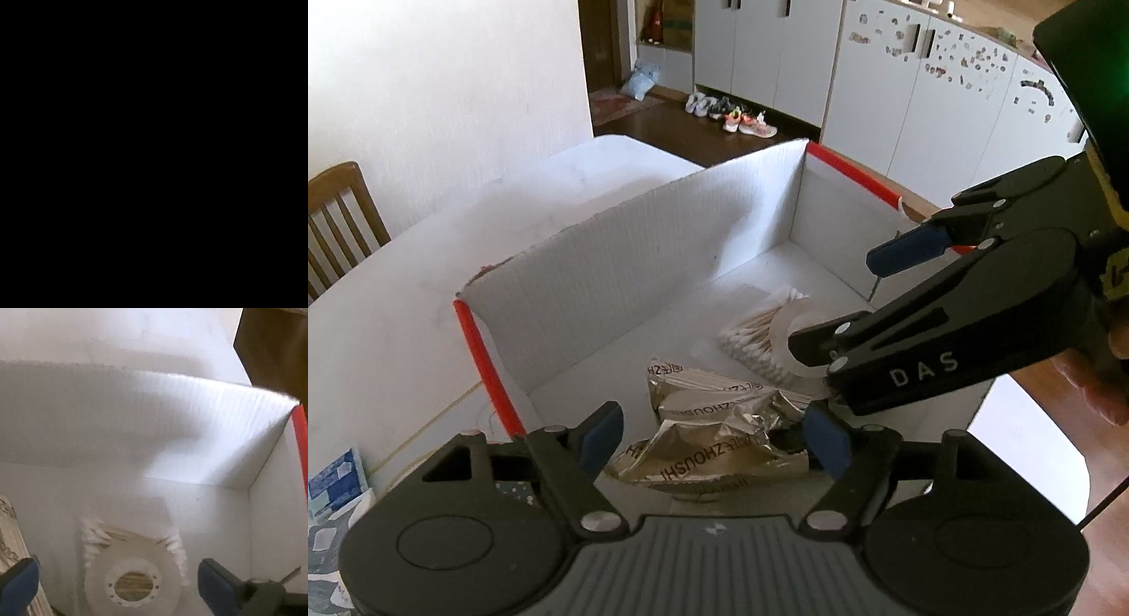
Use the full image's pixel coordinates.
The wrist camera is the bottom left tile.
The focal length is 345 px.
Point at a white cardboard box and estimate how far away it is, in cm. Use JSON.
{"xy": [104, 415], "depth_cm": 21.0}
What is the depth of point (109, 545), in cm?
21.2
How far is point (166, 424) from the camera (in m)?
0.211
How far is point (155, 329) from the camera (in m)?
0.374
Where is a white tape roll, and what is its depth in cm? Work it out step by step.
Position in the image: (164, 580)
Edges: (85, 590), (181, 579)
Size in pixels = sqrt((181 - 85)^2 + (590 - 579)^2) = 97 px
True size: about 5.7 cm
Depth = focal length * true size / size in pixels = 345 * 5.7 / 97 = 20.3 cm
